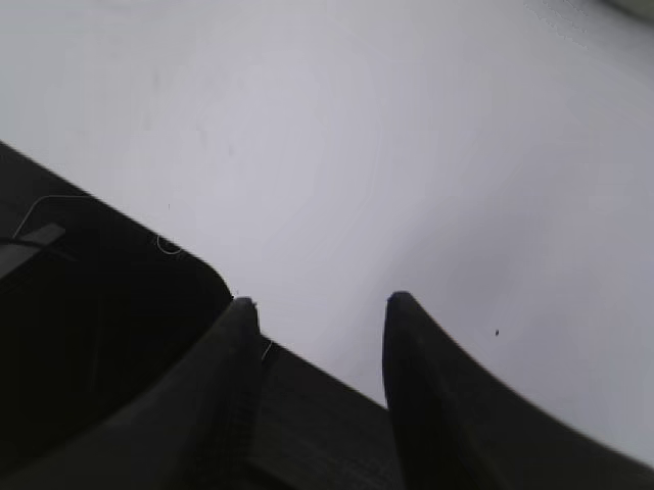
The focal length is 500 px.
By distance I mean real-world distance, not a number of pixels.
dist point (45, 92) to point (449, 374)?
0.357 metres
Between point (45, 92) and point (449, 374), what's closest to the camera?
point (449, 374)
Depth check: is point (317, 244) in front of point (235, 415) from the camera's point of view? (Y/N)
N
Depth of point (349, 464) from the viewer?
1.323 metres
Find the depth of point (175, 100).
0.346 metres
How much distance separates the camera from point (295, 173)?
0.350 metres
